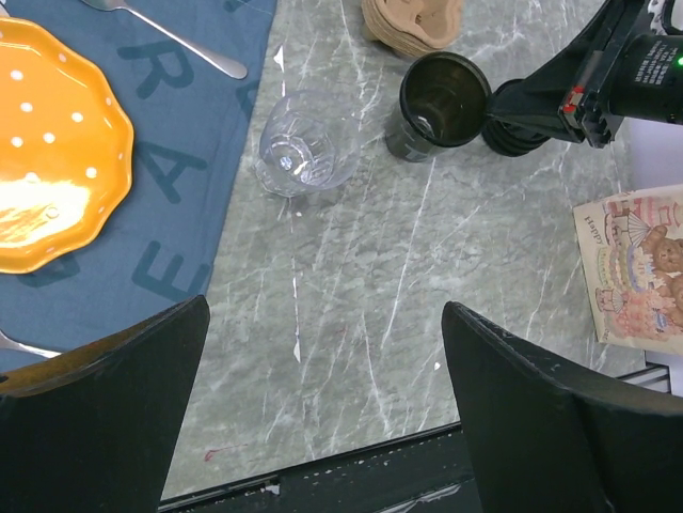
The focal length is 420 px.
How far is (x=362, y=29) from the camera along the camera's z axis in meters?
0.474

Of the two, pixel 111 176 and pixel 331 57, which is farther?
pixel 331 57

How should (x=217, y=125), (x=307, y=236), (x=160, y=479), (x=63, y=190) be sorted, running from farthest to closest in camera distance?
(x=307, y=236), (x=217, y=125), (x=63, y=190), (x=160, y=479)

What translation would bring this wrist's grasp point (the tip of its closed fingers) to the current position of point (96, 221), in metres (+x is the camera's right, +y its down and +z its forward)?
(-0.192, -0.048, 0.187)

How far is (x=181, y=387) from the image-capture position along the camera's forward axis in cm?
12.6

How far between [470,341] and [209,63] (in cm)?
38.5

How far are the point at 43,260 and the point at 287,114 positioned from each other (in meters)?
0.256

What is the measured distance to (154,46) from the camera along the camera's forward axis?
0.376 m

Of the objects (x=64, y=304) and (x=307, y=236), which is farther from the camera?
(x=307, y=236)

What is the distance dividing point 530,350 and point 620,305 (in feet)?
1.964

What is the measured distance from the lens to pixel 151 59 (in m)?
0.374

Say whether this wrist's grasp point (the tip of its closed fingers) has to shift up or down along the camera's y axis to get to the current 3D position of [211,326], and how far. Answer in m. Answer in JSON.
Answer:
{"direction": "down", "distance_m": 0.046}

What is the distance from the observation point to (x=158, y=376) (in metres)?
0.110

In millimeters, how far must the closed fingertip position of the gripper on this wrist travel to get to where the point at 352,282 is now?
309

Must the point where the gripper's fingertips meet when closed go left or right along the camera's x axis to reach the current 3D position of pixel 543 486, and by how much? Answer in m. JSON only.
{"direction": "right", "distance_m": 0.043}

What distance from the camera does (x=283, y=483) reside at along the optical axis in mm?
415

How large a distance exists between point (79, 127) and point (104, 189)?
0.176ft

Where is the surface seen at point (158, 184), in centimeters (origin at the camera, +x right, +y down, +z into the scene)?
(-16.3, -6.7, 37.3)

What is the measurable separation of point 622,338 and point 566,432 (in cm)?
64.5

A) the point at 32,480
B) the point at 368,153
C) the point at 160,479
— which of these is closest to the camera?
the point at 32,480

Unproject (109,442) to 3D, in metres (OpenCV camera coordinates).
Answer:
(-0.049, 0.039, 0.087)

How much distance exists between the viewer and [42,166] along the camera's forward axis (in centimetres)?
33.0

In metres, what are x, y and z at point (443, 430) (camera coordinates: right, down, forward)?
(0.125, 0.207, 0.504)

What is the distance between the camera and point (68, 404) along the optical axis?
0.074m

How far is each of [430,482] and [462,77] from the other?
448 millimetres

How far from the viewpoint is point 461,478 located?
0.506 m
